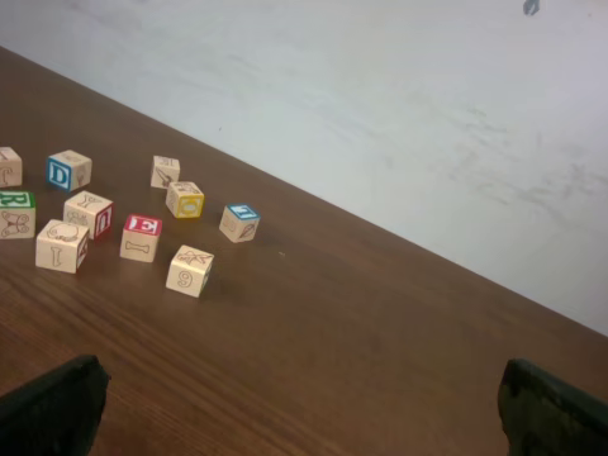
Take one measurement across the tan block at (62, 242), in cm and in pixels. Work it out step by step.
True span ≈ 3.9 cm
Opposite edges: (57, 270), (66, 223)
Apparent span = √((66 - 57)² + (270 - 223)²) = 48 px
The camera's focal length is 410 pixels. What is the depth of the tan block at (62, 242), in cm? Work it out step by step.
Distance from the camera = focal length × true span / apparent span = 410 × 3.9 / 48 = 33.3 cm
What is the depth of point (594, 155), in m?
0.506
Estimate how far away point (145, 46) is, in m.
0.658
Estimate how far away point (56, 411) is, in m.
0.077
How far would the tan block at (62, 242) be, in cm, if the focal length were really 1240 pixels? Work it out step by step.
Distance from the camera = focal length × true span / apparent span = 1240 × 3.9 / 48 = 100.8 cm
